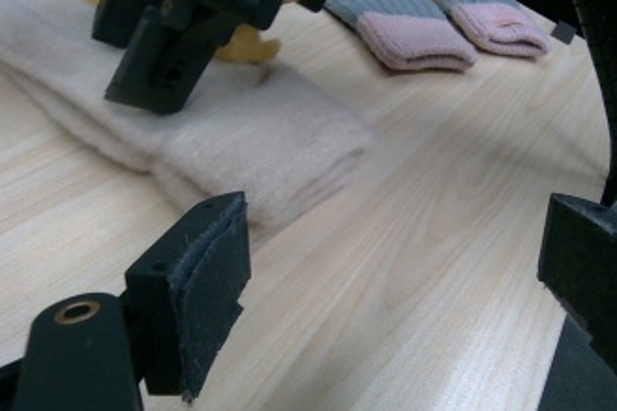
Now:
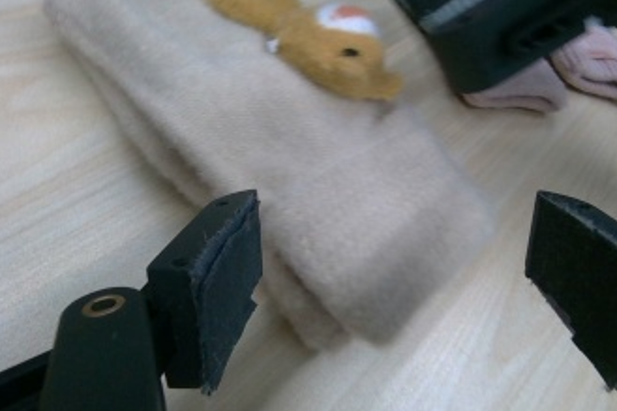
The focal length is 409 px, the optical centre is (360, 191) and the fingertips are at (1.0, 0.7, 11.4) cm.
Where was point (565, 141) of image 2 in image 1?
[484, 90]
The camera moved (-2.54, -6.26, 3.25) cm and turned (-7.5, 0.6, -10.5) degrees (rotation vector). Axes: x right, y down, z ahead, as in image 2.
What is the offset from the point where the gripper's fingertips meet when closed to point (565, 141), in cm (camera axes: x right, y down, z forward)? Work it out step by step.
Same point in image 1: (484, 90)
Lens distortion: small
Without the rotation = (484, 90) rotated by (7.5, -0.6, 10.5) degrees = (506, 57)
Parallax in y = 57 - 141 = -84 px
Pixels from centre = 57 - 191 = -134 px
Depth = (focal length * move down - pixels from centre * move ahead) / parallax = (409 * (-6.26) - (-134) * 3.25) / (-84) = (-2560.34 - (-435.5)) / (-84) = -2124.84 / (-84) = 25.3 cm
Right of the camera = (x - centre x) * depth / focal length = (565 - 360) * 25.3 / 409 = 12.7 cm
Down from the camera = (y - centre y) * depth / focal length = (141 - 191) * 25.3 / 409 = -3.1 cm
Offset = (right, down, depth) - fingertips = (12.7, -3.1, 25.3) - (1.0, 0.7, 11.4) = (11.7, -3.8, 13.9) cm
Would closing now pinch that exact spot? no
